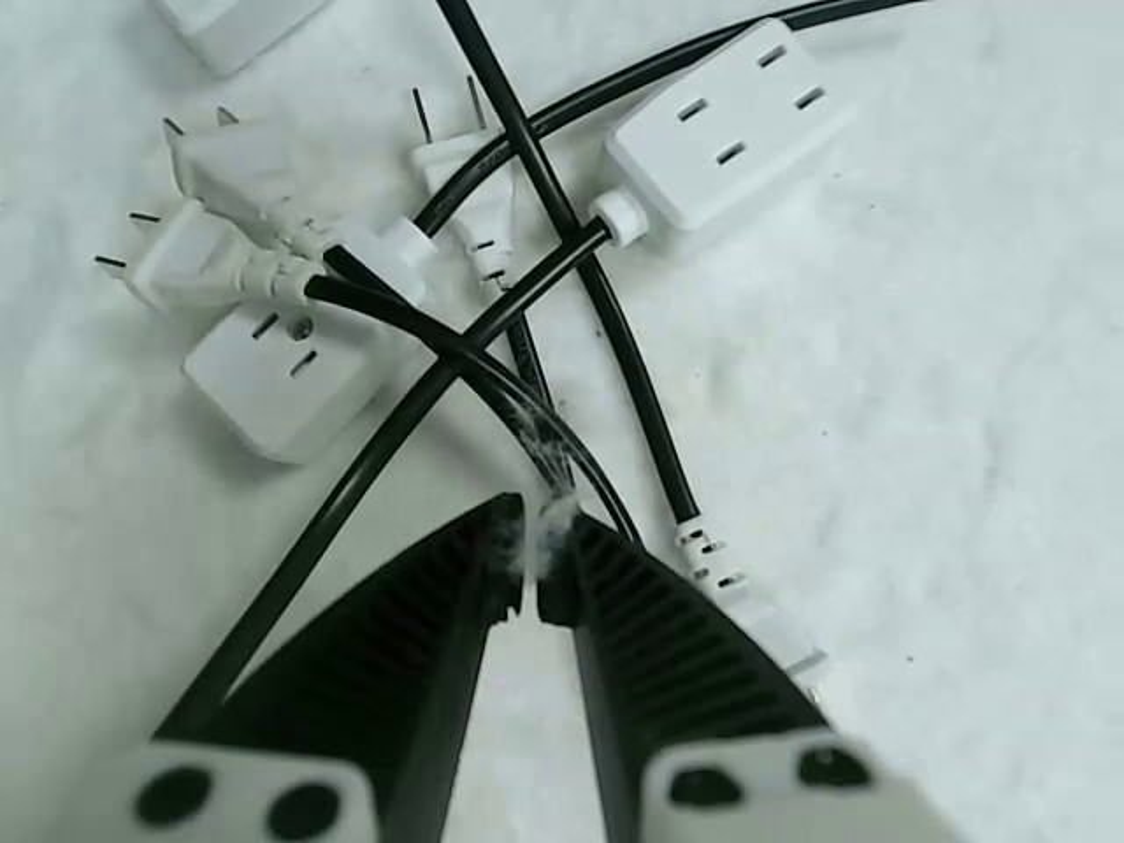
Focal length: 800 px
the grounded socket aperture needed:
3.3 cm
object width the two-outlet socket block:
2.8 cm
physical length of the two-outlet socket block:
4.7 cm
